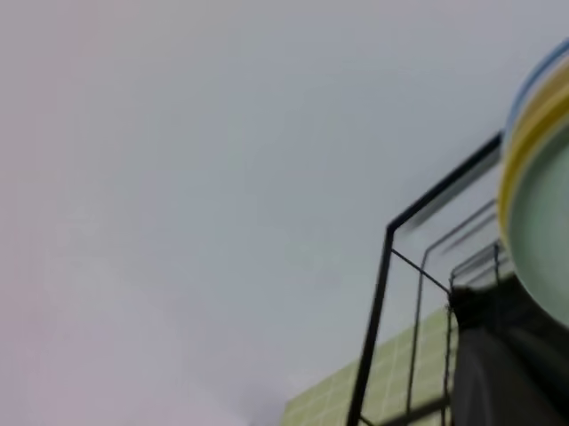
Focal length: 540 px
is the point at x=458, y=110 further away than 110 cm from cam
no

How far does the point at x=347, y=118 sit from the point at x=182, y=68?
17.9 cm

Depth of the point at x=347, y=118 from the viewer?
56.3 cm

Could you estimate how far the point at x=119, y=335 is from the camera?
86.8 cm

